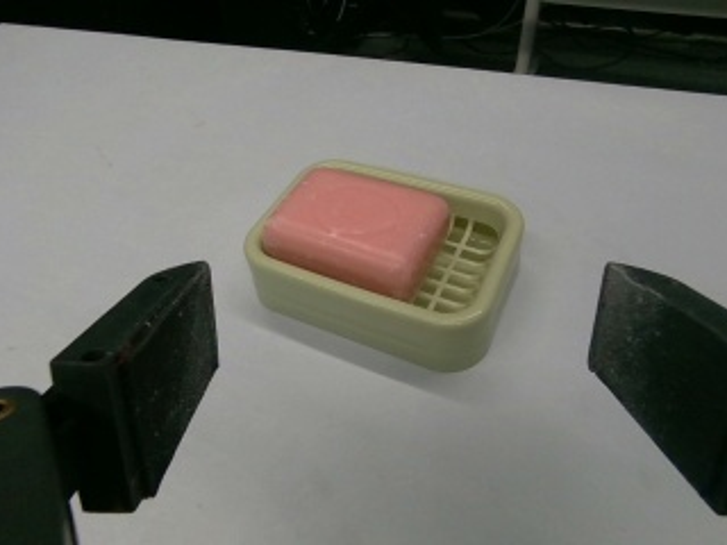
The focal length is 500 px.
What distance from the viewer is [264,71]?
1.379 feet

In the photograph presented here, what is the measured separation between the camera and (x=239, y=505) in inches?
7.53

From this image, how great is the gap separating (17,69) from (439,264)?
477 millimetres

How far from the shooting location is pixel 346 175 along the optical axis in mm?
245

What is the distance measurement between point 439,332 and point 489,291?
2.7 centimetres

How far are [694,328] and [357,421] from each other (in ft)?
0.507

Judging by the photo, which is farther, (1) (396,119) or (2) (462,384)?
(1) (396,119)

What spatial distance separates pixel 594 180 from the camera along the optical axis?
0.292 meters

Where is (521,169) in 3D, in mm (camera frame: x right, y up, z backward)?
(98, 64, -305)

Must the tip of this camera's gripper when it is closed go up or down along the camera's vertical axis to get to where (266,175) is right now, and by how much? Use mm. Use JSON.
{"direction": "up", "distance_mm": 70}

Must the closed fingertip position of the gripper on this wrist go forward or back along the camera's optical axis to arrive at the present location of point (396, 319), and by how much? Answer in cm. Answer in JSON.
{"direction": "forward", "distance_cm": 9.5}

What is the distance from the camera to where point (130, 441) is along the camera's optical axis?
0.069 m

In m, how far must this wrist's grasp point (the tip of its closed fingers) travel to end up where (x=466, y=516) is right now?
0.112

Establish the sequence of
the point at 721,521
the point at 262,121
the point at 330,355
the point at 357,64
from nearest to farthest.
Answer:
the point at 721,521 → the point at 330,355 → the point at 262,121 → the point at 357,64

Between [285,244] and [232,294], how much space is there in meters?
0.053

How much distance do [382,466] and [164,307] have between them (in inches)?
5.61

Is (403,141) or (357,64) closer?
(403,141)

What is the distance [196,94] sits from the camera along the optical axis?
1.333 ft

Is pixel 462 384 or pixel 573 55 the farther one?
pixel 573 55

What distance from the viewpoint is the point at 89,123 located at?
392 millimetres

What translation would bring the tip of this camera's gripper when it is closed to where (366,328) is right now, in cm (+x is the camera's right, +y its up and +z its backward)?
(-0.7, -1.9, -10.9)

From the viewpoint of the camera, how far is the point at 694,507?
0.175m

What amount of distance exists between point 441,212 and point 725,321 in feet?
0.518

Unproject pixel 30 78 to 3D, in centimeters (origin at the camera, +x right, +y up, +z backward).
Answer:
(-31.1, 18.1, -45.7)

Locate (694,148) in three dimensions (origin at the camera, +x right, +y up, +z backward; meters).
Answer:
(0.203, 0.076, -0.301)

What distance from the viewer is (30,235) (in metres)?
0.310

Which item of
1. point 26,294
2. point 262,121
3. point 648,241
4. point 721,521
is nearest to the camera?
point 721,521
